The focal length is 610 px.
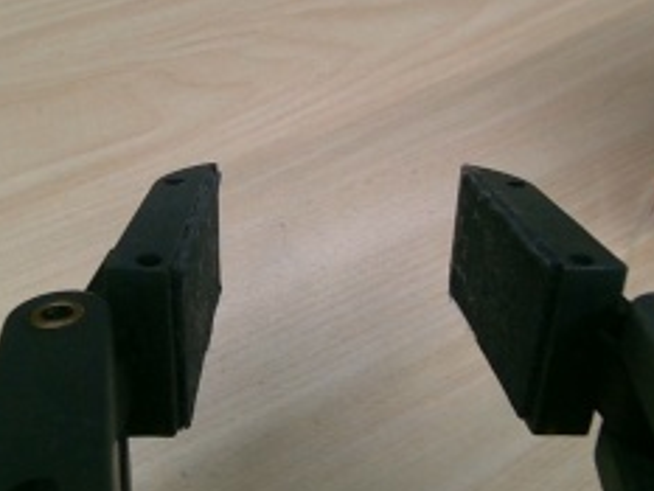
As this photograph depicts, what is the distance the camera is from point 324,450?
0.442 ft

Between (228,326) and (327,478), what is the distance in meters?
0.041

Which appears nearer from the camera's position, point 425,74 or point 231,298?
point 231,298

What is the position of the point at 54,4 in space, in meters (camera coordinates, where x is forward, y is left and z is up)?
(0.201, 0.094, 0.083)

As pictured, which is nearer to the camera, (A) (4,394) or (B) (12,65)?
(A) (4,394)

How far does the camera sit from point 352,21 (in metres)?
0.209

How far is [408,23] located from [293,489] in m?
0.156

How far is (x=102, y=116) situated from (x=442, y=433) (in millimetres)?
129

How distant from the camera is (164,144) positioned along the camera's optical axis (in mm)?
174

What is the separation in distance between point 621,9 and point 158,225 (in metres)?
0.211

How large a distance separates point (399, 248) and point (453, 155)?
3.8 cm

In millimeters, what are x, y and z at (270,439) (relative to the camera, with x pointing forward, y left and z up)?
(135, 12, -42)

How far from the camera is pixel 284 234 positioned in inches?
6.40

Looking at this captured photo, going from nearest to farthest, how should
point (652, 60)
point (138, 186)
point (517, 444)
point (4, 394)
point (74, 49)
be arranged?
point (4, 394) → point (517, 444) → point (138, 186) → point (74, 49) → point (652, 60)

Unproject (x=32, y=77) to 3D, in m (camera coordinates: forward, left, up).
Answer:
(0.183, 0.092, 0.052)

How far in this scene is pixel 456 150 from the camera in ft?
0.602

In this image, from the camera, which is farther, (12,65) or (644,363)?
(12,65)

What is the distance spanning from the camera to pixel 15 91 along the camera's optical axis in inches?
7.07

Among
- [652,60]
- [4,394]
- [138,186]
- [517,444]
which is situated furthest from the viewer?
[652,60]

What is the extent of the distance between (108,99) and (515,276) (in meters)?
0.140

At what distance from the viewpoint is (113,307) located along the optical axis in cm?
7.6

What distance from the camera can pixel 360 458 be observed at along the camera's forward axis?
0.135 m

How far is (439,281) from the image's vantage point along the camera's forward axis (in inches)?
6.28
